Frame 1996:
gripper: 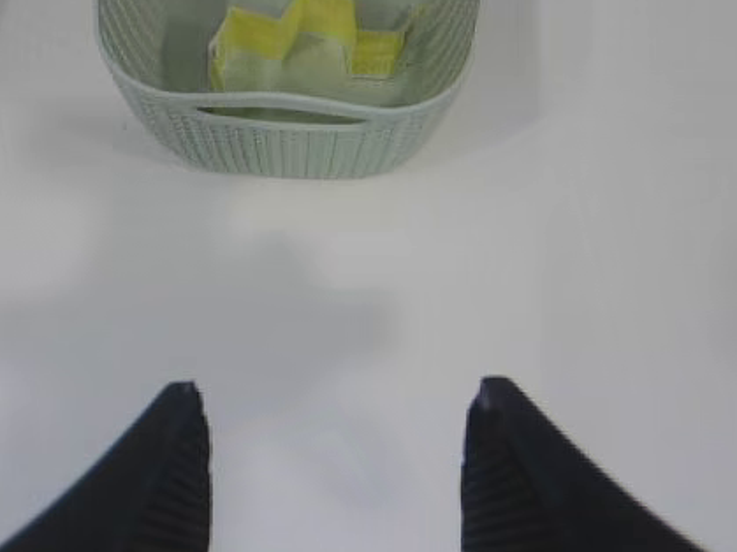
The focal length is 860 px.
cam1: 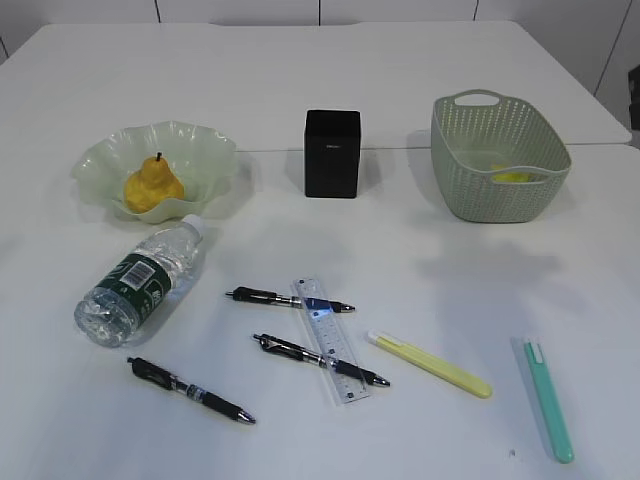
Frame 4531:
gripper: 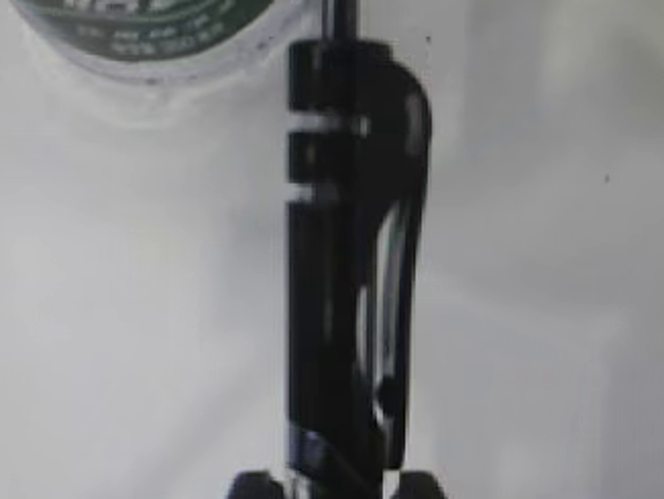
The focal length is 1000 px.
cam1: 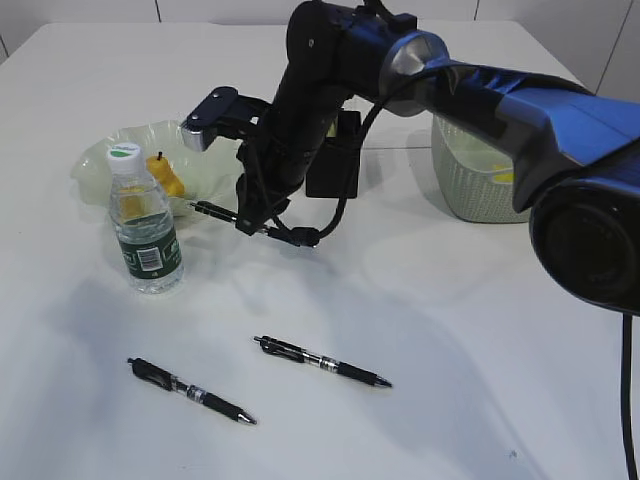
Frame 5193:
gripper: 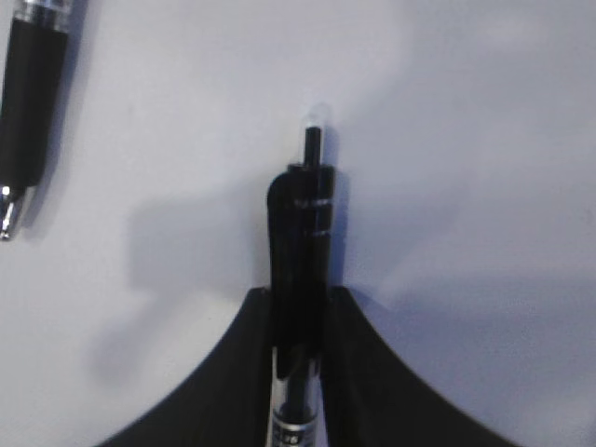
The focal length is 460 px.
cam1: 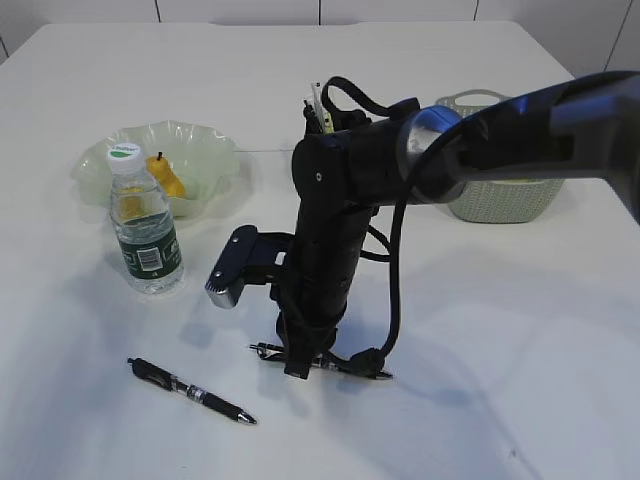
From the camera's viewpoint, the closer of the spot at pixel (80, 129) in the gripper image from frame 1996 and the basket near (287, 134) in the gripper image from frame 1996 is the basket near (287, 134) in the gripper image from frame 1996.
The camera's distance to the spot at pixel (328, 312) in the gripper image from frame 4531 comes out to 11 centimetres.
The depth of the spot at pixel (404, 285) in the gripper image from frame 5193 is 12 centimetres.
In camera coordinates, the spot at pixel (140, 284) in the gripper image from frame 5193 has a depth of 12 centimetres.
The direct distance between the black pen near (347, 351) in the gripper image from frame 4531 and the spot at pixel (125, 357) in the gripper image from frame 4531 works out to 11 centimetres.
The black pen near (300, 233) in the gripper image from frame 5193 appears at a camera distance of 11 centimetres.
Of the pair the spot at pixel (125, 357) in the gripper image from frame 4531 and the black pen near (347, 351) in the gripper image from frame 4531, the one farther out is the spot at pixel (125, 357) in the gripper image from frame 4531.
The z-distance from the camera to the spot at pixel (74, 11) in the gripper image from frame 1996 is 43 centimetres.
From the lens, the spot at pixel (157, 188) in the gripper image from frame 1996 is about 40 centimetres away.
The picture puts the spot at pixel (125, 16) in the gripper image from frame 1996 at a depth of 37 centimetres.
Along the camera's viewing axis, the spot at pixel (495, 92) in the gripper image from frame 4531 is 21 centimetres out.
